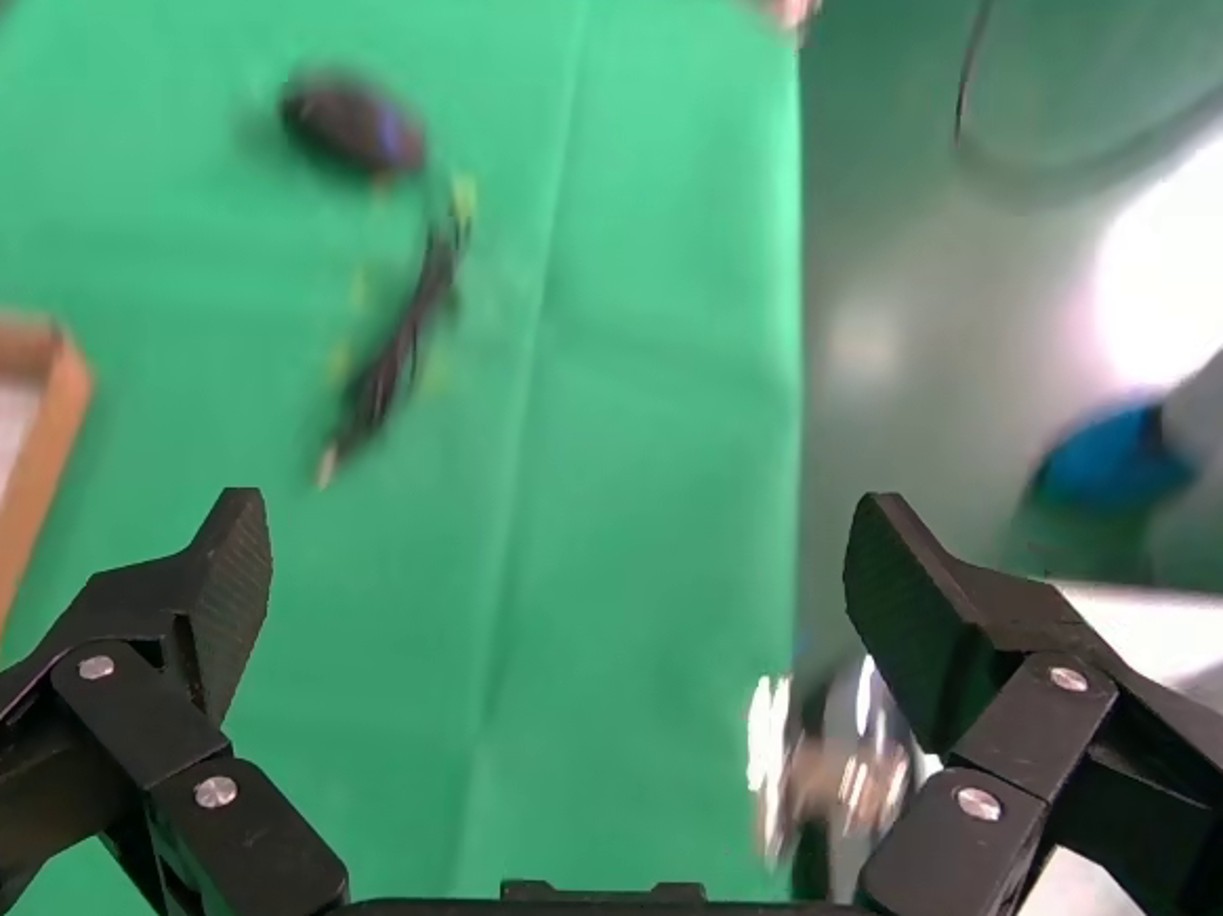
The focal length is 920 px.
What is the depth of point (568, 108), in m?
0.63
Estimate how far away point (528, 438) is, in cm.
50.6
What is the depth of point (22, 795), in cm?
9.7
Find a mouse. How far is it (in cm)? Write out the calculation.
Pixel: (347, 120)
Edge pixels: (337, 163), (373, 87)
Span in the image = sqrt((373 - 337)^2 + (163 - 87)^2) = 84 px
Physical span: about 5.7 cm
Depth = focal length * physical span / span in the image = 920 * 5.7 / 84 = 62.4 cm
